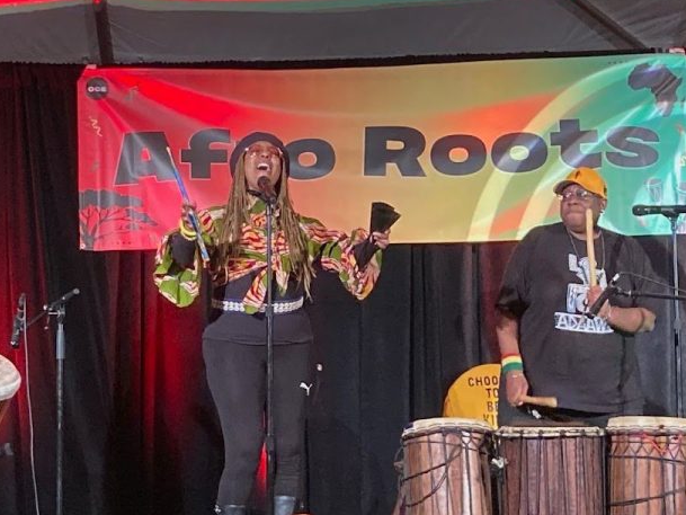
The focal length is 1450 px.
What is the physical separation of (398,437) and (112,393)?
5.11 feet

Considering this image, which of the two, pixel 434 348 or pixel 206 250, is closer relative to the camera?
pixel 206 250

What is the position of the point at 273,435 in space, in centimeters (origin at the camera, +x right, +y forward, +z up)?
(-26, 528, -65)

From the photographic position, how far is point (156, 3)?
7365 mm

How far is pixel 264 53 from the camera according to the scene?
7.66 m

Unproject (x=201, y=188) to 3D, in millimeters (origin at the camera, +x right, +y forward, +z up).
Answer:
(-749, 7611, 363)

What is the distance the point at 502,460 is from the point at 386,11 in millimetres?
2777

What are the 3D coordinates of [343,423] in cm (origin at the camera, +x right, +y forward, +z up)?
(0, 783, -90)

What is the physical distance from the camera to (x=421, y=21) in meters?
7.47

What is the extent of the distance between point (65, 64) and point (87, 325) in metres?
1.44

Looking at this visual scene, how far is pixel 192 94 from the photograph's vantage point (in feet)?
25.2

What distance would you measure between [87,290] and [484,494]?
3037 mm

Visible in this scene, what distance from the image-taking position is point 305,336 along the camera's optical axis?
5.49 m

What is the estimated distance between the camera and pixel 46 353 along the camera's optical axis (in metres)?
7.72

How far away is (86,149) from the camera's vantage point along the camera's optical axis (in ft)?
25.2

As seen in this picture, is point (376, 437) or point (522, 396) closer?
point (522, 396)

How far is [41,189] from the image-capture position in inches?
310

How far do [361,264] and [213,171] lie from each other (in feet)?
7.62

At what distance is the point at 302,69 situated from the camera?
25.5 ft

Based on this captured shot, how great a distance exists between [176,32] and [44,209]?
4.03ft
